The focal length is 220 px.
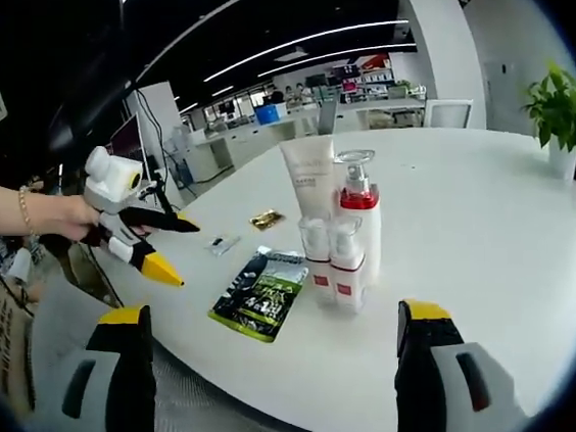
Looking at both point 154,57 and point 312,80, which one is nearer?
point 154,57

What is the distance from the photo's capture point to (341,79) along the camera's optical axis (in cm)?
402.7

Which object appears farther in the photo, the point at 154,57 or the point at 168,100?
the point at 168,100

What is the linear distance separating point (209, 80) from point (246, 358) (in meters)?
6.23

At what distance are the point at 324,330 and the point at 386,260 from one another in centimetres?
13.4

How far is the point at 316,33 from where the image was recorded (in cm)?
325.3

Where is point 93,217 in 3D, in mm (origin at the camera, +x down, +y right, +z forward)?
(3, -240, 186)

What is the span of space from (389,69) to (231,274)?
6.01m

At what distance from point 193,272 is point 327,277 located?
0.891ft

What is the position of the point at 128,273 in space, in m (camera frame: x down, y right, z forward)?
(0.146, -0.393, 0.412)

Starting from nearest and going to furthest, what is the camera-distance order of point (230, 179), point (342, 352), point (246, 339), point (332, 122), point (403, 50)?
1. point (342, 352)
2. point (246, 339)
3. point (230, 179)
4. point (332, 122)
5. point (403, 50)

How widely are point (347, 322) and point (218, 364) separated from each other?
0.520 feet

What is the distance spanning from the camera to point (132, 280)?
0.38m

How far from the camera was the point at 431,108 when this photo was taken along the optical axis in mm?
810

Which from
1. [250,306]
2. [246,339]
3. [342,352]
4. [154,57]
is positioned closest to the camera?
[342,352]

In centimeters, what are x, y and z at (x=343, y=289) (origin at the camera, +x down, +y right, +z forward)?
(7.3, 5.6, 20.1)

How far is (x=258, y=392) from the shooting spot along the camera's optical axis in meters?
0.16

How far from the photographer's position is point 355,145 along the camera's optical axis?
0.81 meters

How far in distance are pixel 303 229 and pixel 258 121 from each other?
293.2 centimetres

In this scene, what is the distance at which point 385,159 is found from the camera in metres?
0.60

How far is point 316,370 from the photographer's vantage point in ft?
0.58

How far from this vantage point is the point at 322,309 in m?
0.24

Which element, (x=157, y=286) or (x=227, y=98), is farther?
(x=227, y=98)
